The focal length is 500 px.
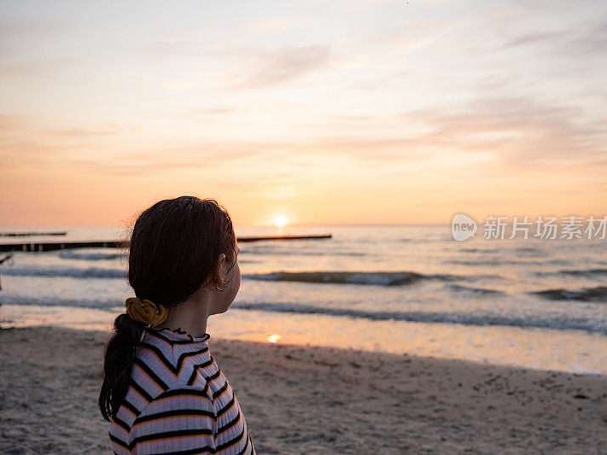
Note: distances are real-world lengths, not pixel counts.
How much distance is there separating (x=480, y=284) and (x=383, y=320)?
12512 mm

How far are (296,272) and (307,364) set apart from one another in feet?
64.3

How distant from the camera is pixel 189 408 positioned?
3.83 feet

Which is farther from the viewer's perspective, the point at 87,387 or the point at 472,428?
the point at 87,387

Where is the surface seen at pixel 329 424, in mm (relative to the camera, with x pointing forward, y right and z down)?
(5908, 301, 2322)

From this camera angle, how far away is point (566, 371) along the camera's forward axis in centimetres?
870

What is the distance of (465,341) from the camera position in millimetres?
11254

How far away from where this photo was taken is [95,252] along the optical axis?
48.0m

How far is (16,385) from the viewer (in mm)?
6953

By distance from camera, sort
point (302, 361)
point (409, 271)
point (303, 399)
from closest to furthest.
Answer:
point (303, 399), point (302, 361), point (409, 271)

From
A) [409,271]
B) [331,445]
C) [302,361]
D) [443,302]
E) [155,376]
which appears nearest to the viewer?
[155,376]

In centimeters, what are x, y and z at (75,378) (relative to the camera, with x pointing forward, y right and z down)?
(746, -340, 226)

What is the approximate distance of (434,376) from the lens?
811 centimetres

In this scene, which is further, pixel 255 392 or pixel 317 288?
pixel 317 288

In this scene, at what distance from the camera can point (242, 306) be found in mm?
16234

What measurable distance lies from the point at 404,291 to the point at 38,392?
653 inches

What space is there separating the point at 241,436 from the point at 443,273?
29.7 m

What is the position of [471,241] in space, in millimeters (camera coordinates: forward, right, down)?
(60500, 20218, 1661)

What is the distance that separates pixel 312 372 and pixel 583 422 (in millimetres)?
3882

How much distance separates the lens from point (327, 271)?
102 ft

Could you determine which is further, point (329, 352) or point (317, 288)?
point (317, 288)

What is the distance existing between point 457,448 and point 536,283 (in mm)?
22506

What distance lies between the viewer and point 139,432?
118 cm
